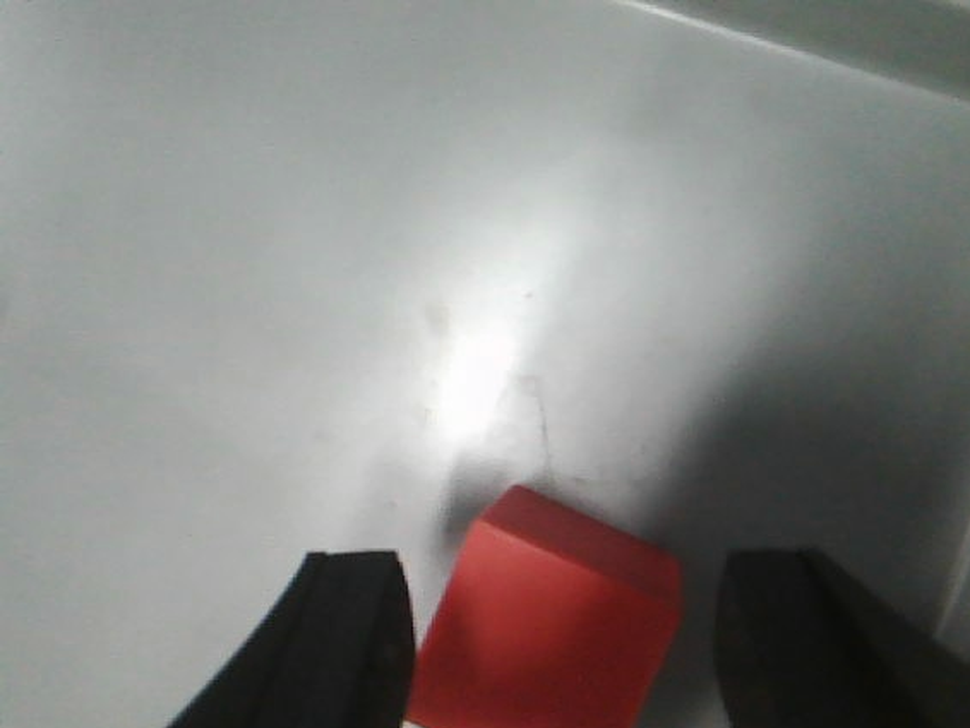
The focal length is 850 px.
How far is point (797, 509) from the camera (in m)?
0.16
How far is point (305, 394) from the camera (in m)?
0.17
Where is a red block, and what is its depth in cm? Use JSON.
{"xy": [557, 617], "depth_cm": 13.1}
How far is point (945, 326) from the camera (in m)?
0.15
